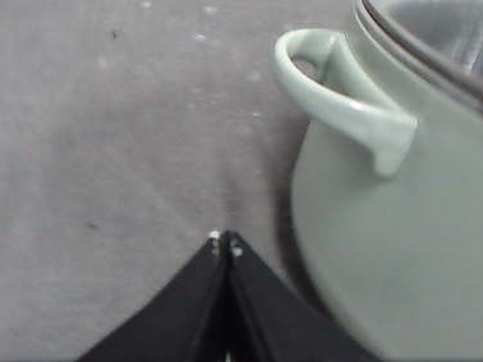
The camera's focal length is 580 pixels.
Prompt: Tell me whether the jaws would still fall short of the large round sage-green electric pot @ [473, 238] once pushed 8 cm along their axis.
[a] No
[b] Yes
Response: [a]

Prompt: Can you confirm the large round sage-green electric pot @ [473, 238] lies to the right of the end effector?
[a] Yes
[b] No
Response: [a]

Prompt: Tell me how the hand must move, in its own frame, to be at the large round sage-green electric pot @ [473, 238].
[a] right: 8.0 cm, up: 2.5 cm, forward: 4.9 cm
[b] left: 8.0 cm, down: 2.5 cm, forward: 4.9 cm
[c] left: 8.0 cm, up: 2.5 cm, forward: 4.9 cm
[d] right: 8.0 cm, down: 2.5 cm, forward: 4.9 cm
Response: [d]

